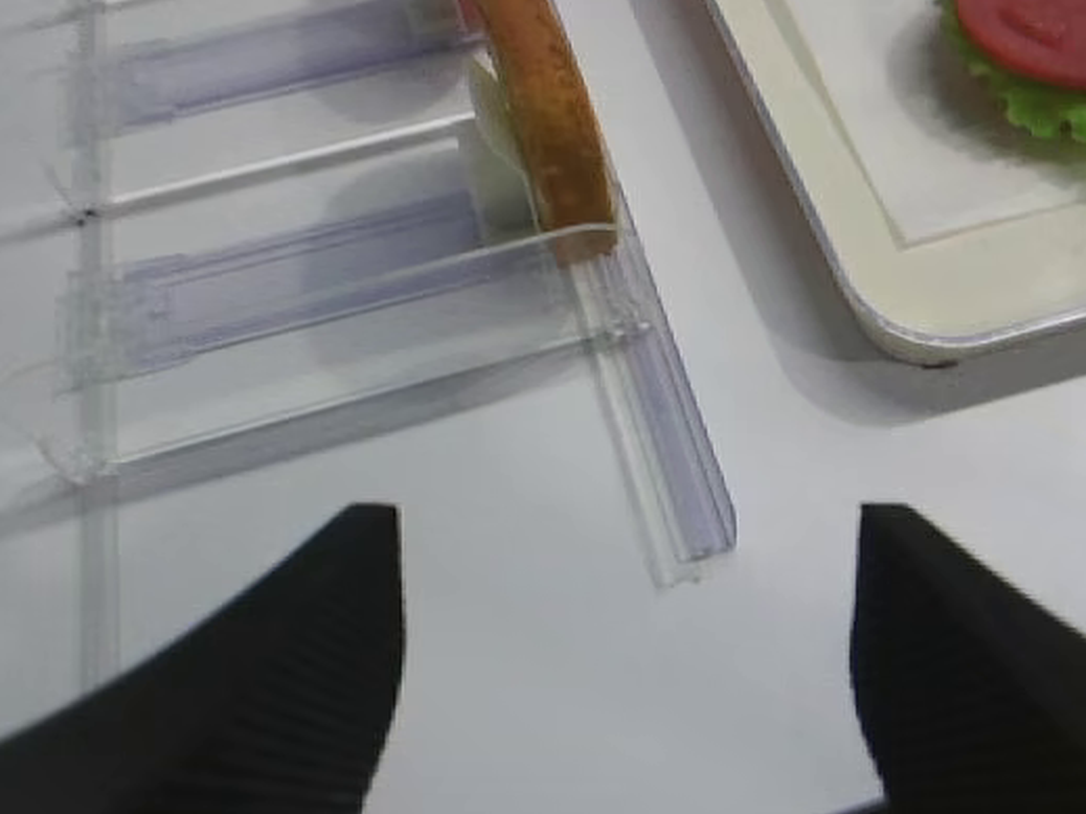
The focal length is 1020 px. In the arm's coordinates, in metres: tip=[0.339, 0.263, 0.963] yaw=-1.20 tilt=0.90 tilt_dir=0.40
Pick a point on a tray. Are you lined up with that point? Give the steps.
Tray: pixel (863, 231)
Where the gripper would land if it went straight down: (646, 768)
Gap right in the picture ~ 0.074 m
Gap up in the picture ~ 0.165 m
Picture right, in the arm's axes = (cos(yaw), sin(yaw)) = (cos(-1.20), sin(-1.20)) = (0.362, -0.932)
Picture up, in the arm's axes = (-sin(yaw), cos(yaw)) = (0.932, 0.362)
Move = gap right * picture right + gap up * picture up = 0.074 * (0.362, -0.932) + 0.165 * (0.932, 0.362) = (0.181, -0.009) m
Goal = tip + move = (0.339, 0.263) + (0.181, -0.009) = (0.520, 0.254) m
Length of the move = sqrt(0.181**2 + (-0.009)**2) = 0.181 m
Lined up (within 0.02 m)? 0.181 >= 0.02, so no
